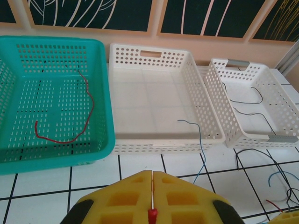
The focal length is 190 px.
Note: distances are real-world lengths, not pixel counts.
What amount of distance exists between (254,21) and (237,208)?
576mm

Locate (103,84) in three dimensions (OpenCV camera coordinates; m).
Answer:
(-0.097, -0.062, 0.400)

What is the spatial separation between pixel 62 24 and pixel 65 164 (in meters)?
0.400

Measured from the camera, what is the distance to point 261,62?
0.769 m

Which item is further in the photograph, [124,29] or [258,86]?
[258,86]

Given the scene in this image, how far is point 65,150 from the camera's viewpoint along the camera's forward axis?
399 mm

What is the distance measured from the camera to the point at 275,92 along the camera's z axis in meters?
0.574

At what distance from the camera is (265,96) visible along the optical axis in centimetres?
61.2

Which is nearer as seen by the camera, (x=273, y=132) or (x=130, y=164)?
(x=130, y=164)

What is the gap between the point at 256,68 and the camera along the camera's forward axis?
0.621 meters

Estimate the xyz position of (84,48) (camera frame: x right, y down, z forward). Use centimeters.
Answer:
(-17.4, -17.5, 49.7)

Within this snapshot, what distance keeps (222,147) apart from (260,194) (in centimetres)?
12.9

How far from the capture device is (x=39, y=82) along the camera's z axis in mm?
507

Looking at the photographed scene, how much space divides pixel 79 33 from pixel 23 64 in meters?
0.173

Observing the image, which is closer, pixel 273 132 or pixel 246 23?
pixel 273 132

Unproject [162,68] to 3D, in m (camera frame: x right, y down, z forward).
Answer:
(0.046, -0.151, 0.623)

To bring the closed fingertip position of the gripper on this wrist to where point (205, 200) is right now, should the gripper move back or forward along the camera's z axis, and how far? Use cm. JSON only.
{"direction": "back", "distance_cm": 3.0}

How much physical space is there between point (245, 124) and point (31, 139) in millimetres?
559

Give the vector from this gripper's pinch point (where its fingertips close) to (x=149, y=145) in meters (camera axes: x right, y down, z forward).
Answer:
(0.001, 0.031, 0.285)

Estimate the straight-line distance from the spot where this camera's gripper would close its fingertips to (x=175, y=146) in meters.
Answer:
0.315

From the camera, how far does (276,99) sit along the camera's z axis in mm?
569

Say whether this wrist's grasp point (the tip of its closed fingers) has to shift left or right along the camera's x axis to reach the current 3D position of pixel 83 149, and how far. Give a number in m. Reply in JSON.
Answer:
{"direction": "left", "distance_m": 0.146}

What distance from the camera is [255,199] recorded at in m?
0.408

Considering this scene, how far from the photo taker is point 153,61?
1.969ft

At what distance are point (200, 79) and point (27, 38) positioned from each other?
455 mm

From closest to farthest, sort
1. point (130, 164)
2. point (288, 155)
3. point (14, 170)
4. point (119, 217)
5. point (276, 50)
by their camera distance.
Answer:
point (119, 217), point (14, 170), point (130, 164), point (288, 155), point (276, 50)

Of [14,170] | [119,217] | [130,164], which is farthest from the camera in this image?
[130,164]
